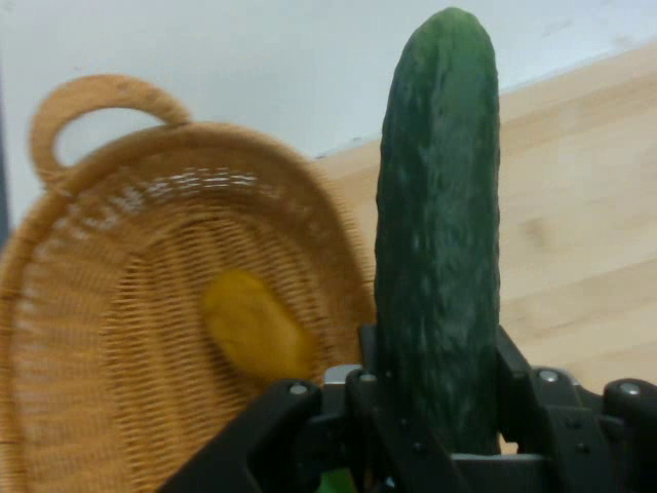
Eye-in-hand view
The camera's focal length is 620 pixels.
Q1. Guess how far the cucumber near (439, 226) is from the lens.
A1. around 0.146 m

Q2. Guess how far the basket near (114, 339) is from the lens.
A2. around 0.447 m

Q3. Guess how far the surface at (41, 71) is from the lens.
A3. around 0.531 m

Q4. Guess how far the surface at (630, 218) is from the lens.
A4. around 0.408 m

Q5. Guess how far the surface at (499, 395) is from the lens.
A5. around 0.149 m

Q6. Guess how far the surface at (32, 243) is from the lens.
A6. around 0.426 m

